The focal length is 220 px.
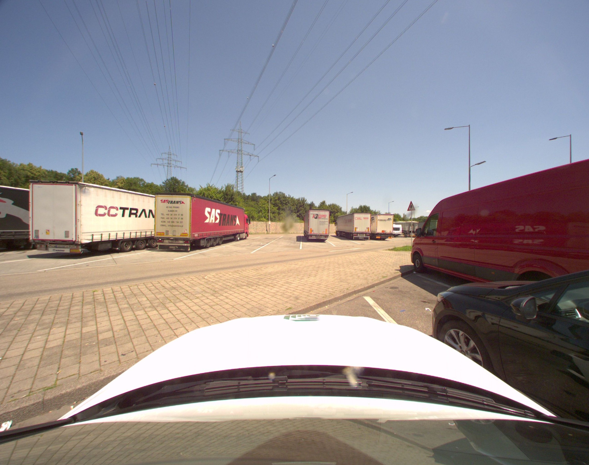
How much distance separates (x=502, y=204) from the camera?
445 cm

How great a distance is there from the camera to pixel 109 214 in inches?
520

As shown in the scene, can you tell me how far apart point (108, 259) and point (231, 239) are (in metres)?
13.3

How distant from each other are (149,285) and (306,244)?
18.9 m

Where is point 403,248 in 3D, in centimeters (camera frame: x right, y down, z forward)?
(727, 120, 1533)

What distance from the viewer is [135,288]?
5.37 metres

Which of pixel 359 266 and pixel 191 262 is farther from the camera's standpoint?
pixel 191 262

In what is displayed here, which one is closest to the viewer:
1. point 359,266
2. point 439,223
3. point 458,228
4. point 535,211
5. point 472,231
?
point 535,211

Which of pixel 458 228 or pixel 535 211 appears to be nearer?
pixel 535 211

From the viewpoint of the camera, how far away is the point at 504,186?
4467 millimetres

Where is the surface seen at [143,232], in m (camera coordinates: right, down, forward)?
(-11.31, 0.08, 16.08)

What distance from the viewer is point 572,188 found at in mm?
3232

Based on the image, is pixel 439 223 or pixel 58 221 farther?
pixel 58 221

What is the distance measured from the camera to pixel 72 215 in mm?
11433

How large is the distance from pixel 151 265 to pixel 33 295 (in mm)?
4870

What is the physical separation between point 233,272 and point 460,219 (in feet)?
22.0

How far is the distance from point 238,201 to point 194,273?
39445 mm

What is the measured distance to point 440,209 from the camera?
6722 mm

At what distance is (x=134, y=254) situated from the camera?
13.8 metres

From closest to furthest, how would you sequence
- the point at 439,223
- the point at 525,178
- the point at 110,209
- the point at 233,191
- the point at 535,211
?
1. the point at 535,211
2. the point at 525,178
3. the point at 439,223
4. the point at 110,209
5. the point at 233,191

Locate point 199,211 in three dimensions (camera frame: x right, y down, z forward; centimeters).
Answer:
(-733, -147, 1633)

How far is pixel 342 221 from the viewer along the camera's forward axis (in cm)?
4068

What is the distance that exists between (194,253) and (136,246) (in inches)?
177
